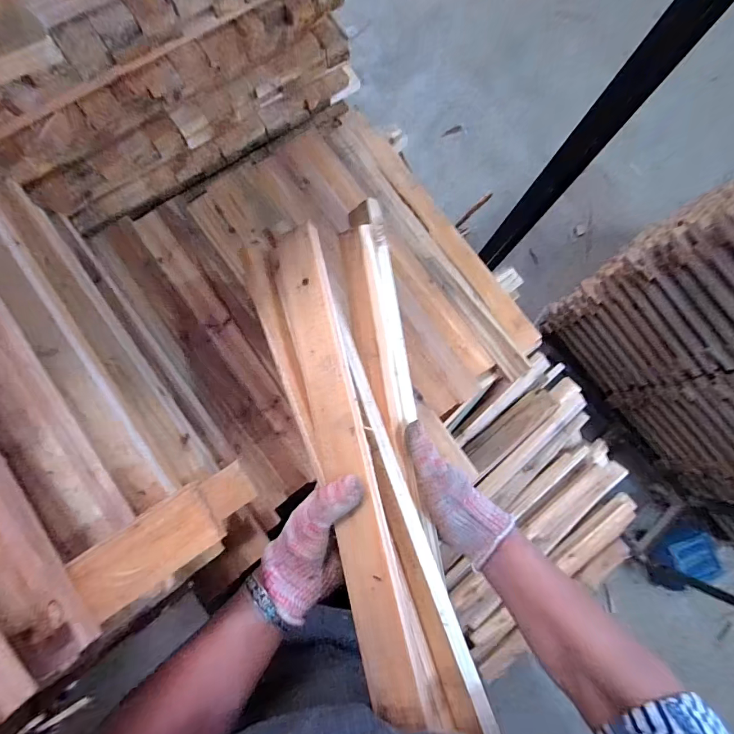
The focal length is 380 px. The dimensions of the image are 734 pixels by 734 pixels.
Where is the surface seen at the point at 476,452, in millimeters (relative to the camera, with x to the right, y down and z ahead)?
(236, 185, 815)

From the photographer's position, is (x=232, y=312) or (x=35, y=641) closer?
(x=35, y=641)

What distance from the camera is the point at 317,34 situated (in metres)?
0.552

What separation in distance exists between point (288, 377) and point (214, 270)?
0.304 meters

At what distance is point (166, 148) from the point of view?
1.831 ft

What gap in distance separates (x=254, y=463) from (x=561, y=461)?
0.702 meters

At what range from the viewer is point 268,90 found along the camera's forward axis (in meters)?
0.574

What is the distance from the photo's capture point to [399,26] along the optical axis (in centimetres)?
217.1

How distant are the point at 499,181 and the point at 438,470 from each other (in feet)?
7.572

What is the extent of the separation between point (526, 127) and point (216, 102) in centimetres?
219.0

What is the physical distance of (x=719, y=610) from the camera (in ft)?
6.215

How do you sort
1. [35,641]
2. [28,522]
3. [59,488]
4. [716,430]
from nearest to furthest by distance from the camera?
[35,641], [28,522], [59,488], [716,430]

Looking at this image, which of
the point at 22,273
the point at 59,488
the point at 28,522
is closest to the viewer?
the point at 28,522

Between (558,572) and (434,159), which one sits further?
(434,159)

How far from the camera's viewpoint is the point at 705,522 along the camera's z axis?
1.958 meters

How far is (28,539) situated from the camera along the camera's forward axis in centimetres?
22.1

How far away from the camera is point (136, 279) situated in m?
0.576

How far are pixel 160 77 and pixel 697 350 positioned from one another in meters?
1.722

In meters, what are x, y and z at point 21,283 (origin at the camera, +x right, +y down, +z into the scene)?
(-0.328, -0.079, 0.357)

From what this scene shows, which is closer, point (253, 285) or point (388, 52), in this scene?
point (253, 285)

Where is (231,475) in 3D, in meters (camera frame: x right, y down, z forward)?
(-0.134, 0.108, 0.373)

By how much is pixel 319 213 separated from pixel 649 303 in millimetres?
1385

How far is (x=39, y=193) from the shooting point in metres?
0.500
